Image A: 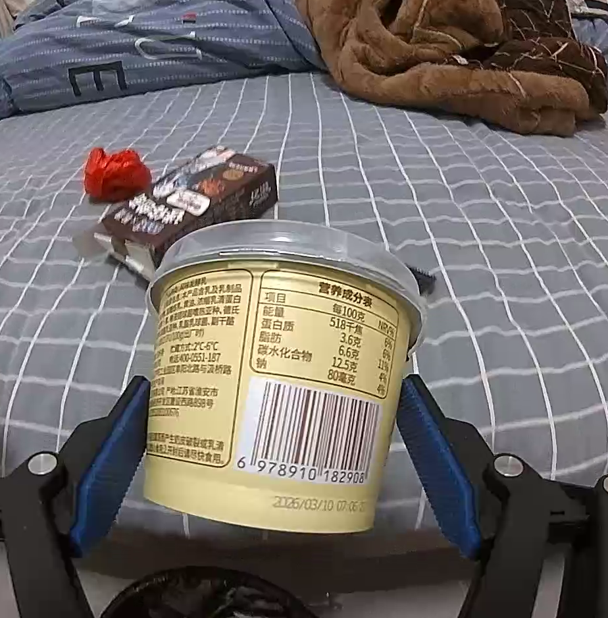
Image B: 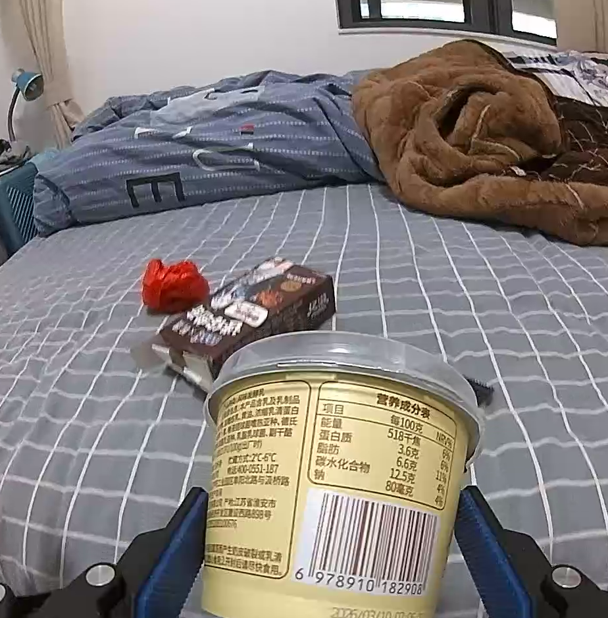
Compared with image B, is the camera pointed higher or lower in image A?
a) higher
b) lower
b)
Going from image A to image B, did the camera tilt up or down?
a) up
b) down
a)
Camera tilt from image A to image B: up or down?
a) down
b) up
b)
